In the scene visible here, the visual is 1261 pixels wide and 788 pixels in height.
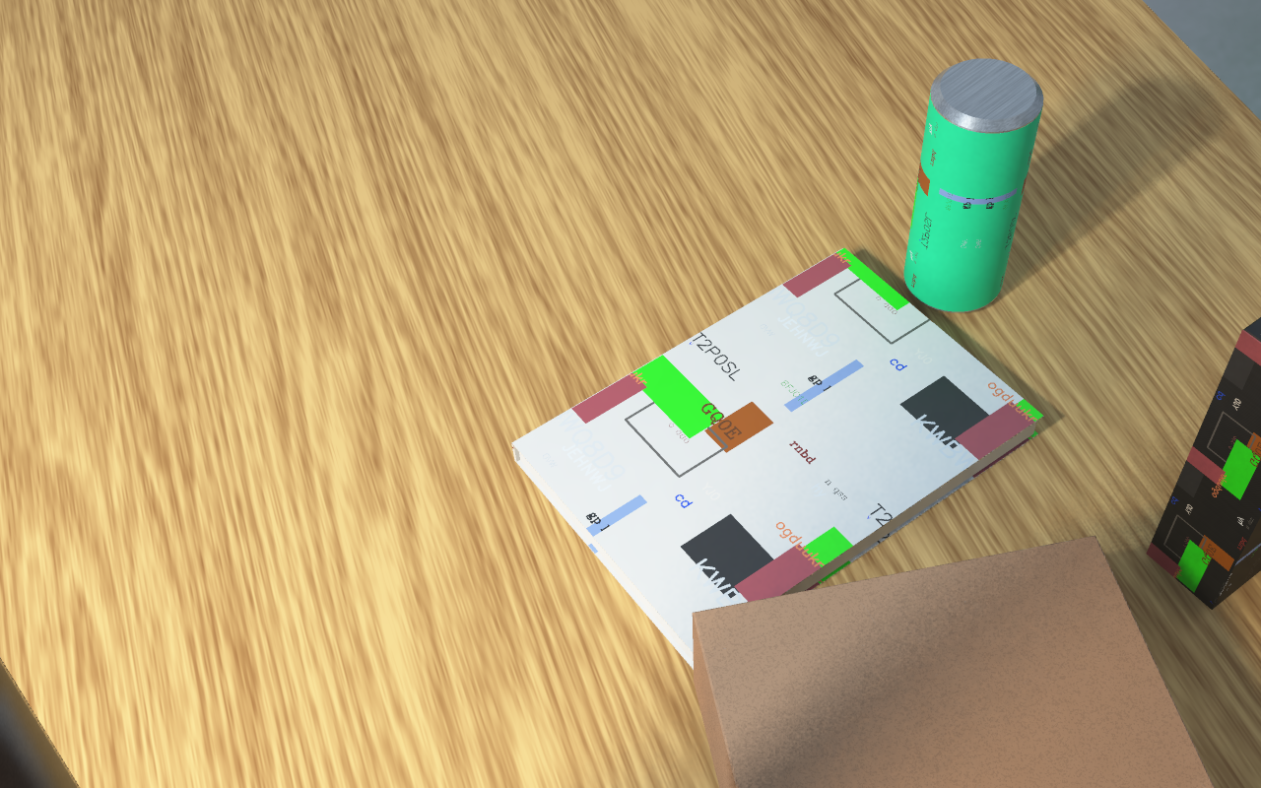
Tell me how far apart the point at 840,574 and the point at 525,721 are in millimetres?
162

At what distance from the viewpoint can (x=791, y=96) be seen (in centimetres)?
89.7

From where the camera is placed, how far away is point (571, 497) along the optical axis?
69.5 cm

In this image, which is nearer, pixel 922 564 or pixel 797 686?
pixel 797 686

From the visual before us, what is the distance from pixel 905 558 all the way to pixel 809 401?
0.094 metres

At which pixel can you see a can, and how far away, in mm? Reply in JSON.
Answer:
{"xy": [970, 182], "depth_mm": 702}

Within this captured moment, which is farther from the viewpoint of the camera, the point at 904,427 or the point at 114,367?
the point at 114,367

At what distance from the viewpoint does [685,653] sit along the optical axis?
657 mm

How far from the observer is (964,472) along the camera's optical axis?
702mm

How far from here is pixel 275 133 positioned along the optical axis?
89.6 cm

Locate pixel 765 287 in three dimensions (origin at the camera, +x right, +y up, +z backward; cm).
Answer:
(7.4, 5.9, -79.7)

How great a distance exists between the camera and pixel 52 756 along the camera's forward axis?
0.273m

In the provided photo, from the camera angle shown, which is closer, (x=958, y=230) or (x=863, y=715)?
(x=863, y=715)

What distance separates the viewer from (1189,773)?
54.6cm

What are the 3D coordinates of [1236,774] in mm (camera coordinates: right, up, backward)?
(255, -160, -611)

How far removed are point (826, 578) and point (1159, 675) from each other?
160mm

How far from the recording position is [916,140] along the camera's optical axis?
0.866 meters

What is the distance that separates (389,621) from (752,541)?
0.173 meters
